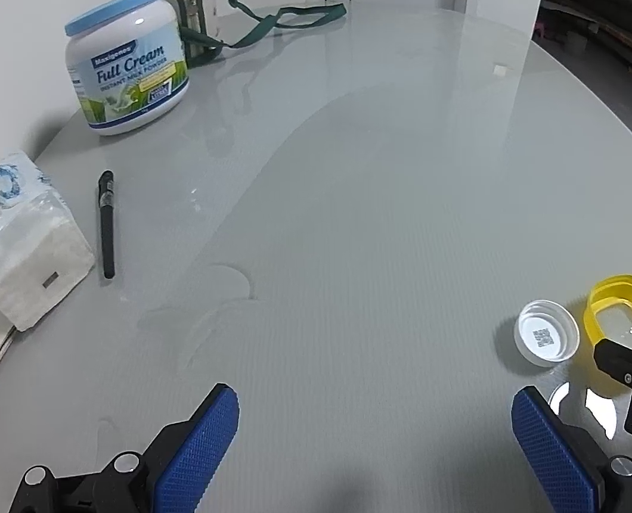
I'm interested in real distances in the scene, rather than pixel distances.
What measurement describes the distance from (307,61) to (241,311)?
0.390 m

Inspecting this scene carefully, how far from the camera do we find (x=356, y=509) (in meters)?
0.137

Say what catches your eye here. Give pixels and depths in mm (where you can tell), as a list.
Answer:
- strap (263, 30): 498 mm
- black pen (106, 223): 264 mm
- ring (631, 316)
- milk powder tub (129, 65): 315 mm
- tissue pack (21, 238)

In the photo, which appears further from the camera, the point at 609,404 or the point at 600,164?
the point at 600,164

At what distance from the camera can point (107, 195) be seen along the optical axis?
0.286 m

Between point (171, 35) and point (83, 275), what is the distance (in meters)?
0.278

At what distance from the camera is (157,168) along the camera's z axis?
12.60 inches

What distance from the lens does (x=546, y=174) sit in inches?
10.90

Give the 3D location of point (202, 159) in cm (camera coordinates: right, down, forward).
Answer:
(-10.6, -9.0, 31.9)

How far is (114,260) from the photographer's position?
0.252 meters

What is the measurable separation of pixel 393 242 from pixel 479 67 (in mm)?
383

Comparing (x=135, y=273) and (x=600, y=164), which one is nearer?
(x=135, y=273)

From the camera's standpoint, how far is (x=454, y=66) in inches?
17.25

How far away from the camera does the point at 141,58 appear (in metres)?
0.319

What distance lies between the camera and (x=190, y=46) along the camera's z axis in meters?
0.475

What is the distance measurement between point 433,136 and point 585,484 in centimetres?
31.5

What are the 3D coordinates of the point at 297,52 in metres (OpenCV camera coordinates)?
(-0.039, -0.306, 0.490)
